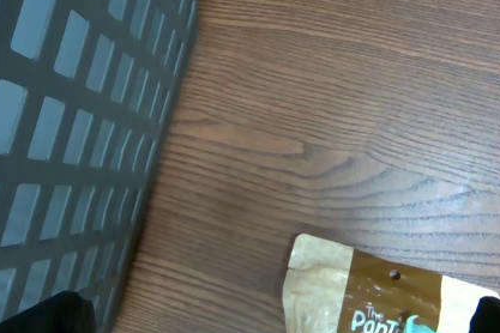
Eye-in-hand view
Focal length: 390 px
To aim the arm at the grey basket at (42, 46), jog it 9cm left and 5cm up.
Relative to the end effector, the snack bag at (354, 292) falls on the right.
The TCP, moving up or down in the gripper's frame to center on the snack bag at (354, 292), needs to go 12cm down.
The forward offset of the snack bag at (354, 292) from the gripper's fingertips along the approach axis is 14cm.
